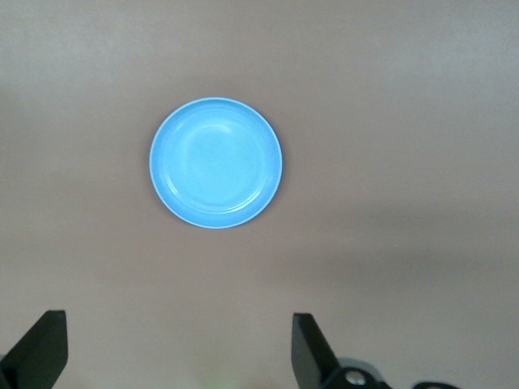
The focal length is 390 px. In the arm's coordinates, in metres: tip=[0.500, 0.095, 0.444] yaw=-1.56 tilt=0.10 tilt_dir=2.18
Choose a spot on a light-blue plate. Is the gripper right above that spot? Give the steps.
Light-blue plate: at (216, 152)
Spot straight below the gripper: (223, 170)
Gap right in the picture ≈ -0.010 m
Gap up in the picture ≈ 0.028 m
Picture right, in the arm's axes = (cos(yaw), sin(yaw)) = (cos(-1.56), sin(-1.56)) = (0.011, -1.000)
Picture up, in the arm's axes = (-sin(yaw), cos(yaw)) = (1.000, 0.011)
Move = gap right * picture right + gap up * picture up = -0.010 * (0.011, -1.000) + 0.028 * (1.000, 0.011) = (0.028, 0.010) m
New position = tip + move = (0.500, 0.095) + (0.028, 0.010) = (0.528, 0.105) m
Length of the move = sqrt(0.028^2 + 0.010^2) = 0.030 m
Lined up (within 0.02 m)? 0.030 >= 0.02, so no
